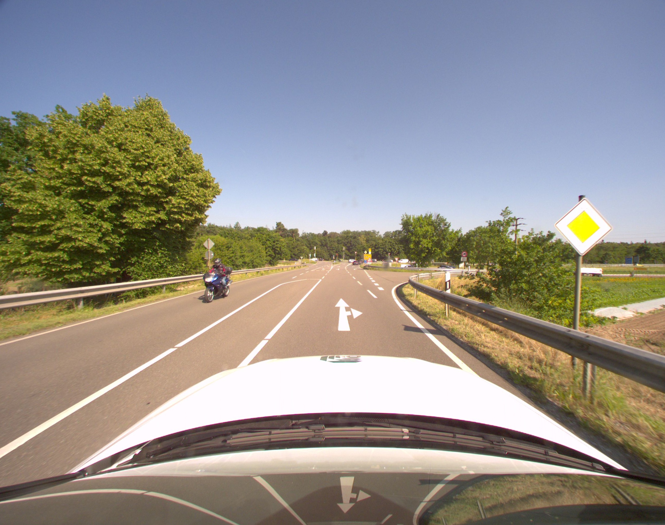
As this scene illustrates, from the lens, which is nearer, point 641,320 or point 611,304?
point 641,320

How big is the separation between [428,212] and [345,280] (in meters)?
26.8

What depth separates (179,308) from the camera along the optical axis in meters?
8.36

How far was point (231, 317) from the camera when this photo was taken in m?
6.84

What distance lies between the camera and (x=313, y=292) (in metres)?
12.7

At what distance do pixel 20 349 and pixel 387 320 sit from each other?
24.2 ft

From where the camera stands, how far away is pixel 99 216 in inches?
448

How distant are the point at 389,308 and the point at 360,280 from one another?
40.0 ft

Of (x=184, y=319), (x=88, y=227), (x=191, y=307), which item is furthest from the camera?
(x=88, y=227)

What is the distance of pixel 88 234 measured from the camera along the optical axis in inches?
426

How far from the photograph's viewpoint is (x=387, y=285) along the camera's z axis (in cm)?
1641

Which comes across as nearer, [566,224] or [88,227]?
[566,224]

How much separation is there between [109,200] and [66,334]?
27.4 feet

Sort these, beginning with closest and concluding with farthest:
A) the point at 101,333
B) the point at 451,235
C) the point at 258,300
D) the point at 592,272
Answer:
the point at 101,333 → the point at 258,300 → the point at 451,235 → the point at 592,272

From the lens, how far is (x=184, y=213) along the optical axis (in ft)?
44.6

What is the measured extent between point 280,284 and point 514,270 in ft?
43.1

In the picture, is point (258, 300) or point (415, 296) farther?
point (415, 296)

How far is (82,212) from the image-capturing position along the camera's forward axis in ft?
35.8

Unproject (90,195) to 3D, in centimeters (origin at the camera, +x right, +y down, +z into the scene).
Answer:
(-1113, -292, 1121)

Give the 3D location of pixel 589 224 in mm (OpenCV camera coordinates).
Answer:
(3656, -515, 3607)

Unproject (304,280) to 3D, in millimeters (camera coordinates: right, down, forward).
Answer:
(-2798, 1603, 21328)

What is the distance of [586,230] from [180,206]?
14664 millimetres

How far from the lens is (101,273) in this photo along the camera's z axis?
11936mm
